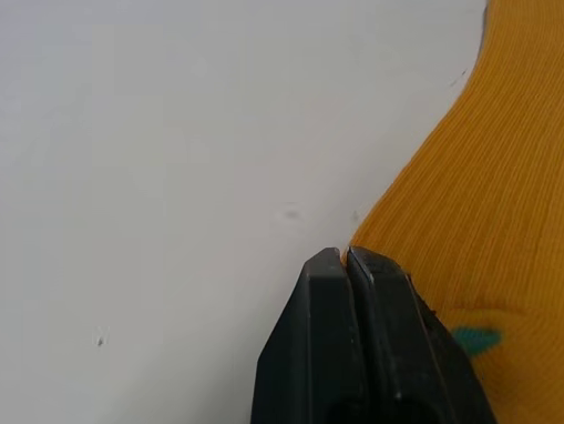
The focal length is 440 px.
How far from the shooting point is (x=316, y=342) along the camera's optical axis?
62 mm

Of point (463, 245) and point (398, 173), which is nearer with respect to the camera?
point (463, 245)

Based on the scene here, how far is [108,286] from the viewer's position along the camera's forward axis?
11.6 centimetres

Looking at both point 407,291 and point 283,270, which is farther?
point 283,270

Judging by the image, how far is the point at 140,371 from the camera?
99 mm

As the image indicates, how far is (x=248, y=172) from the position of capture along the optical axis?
0.135 metres

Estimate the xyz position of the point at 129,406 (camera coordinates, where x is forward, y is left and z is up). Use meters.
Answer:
(0.094, 0.033, -0.042)

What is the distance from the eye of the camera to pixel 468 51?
0.515 feet

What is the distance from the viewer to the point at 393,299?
70mm

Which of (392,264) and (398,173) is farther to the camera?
(398,173)

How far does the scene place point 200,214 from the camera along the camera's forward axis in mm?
127

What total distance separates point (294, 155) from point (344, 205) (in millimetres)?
28

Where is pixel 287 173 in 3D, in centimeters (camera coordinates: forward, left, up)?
(13.1, -0.2, 1.1)

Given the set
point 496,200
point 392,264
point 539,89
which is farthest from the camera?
point 539,89

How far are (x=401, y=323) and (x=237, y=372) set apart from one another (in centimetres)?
4.4

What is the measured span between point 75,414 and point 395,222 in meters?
0.084

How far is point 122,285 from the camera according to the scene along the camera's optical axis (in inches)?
4.56

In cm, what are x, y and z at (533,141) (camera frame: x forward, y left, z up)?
(11.5, -6.9, 1.9)

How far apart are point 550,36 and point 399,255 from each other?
0.111m

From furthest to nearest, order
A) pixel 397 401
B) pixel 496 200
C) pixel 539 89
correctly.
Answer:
pixel 539 89, pixel 496 200, pixel 397 401

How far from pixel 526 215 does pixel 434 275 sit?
1.12 inches

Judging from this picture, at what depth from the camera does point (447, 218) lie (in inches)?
4.05

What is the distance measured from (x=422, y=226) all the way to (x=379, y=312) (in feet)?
0.136
